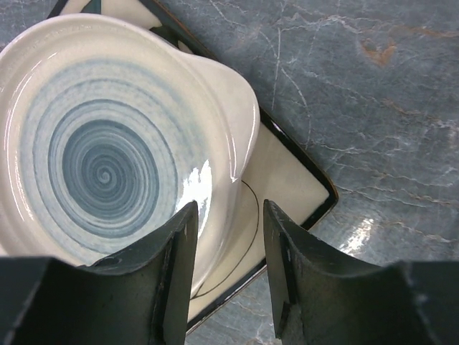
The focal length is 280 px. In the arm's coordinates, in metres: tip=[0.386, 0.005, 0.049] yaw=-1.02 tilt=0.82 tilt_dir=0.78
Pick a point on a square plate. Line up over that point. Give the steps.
Square plate: at (281, 174)
Going straight down, the gripper lands at: (234, 205)
Gap right in the picture ≈ 0.025 m
Gap up in the picture ≈ 0.016 m
Picture right, in the arm's axes = (cos(yaw), sin(yaw)) = (cos(-1.02), sin(-1.02)) = (0.523, -0.852)
Picture up, in the arm's axes = (-sin(yaw), cos(yaw)) = (0.852, 0.523)
Move = gap right · picture right + gap up · picture up = 0.025 · (0.523, -0.852) + 0.016 · (0.852, 0.523) = (0.027, -0.013) m
Target = tip + move = (0.386, 0.005) + (0.027, -0.013) = (0.413, -0.008) m
Length of the move = √(0.027² + (-0.013)²) = 0.030 m
Lined up already (within 0.02 m)? 0.030 ≥ 0.02, so no
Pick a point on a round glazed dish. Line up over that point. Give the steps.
Round glazed dish: at (125, 127)
Going straight down, the gripper lands at: (234, 205)
Gap right in the picture ≈ -0.071 m
Gap up in the picture ≈ 0.045 m
Picture right, in the arm's axes = (cos(yaw), sin(yaw)) = (cos(-1.02), sin(-1.02)) = (0.523, -0.852)
Picture up, in the arm's axes = (-sin(yaw), cos(yaw)) = (0.852, 0.523)
Move = gap right · picture right + gap up · picture up = -0.071 · (0.523, -0.852) + 0.045 · (0.852, 0.523) = (0.001, 0.084) m
Target = tip + move = (0.386, 0.005) + (0.001, 0.084) = (0.387, 0.089) m
Length of the move = √(0.001² + 0.084²) = 0.084 m
Lined up already (within 0.02 m)? 0.084 ≥ 0.02, so no
